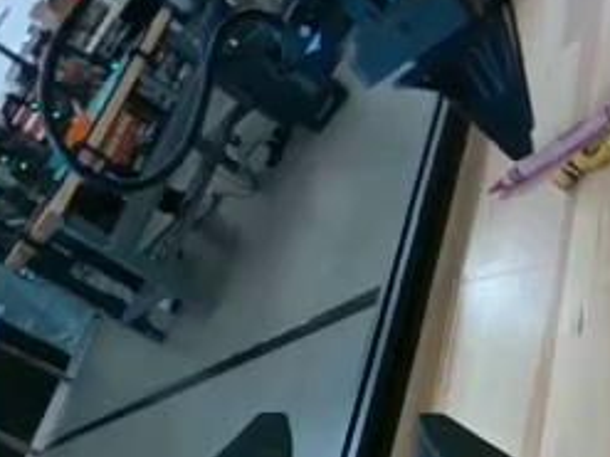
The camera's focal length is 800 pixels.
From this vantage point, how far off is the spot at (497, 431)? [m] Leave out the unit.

0.3

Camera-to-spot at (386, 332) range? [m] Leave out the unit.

0.4

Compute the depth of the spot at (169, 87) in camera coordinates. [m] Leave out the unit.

3.5

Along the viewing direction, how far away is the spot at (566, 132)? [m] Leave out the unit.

0.4

